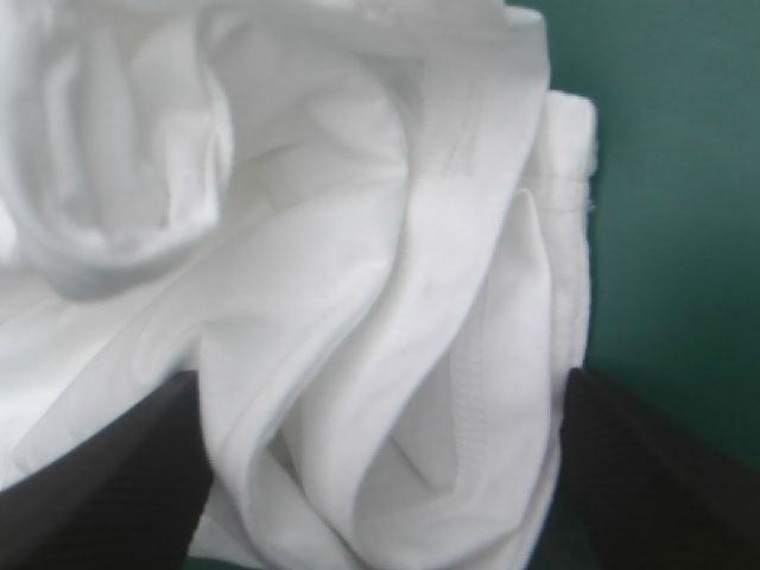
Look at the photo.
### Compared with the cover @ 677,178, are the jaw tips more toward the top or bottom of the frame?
Bottom.

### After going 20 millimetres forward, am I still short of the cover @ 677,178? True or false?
False.

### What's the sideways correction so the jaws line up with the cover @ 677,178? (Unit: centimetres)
right by 5.6

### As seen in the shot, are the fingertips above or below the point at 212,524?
Above.

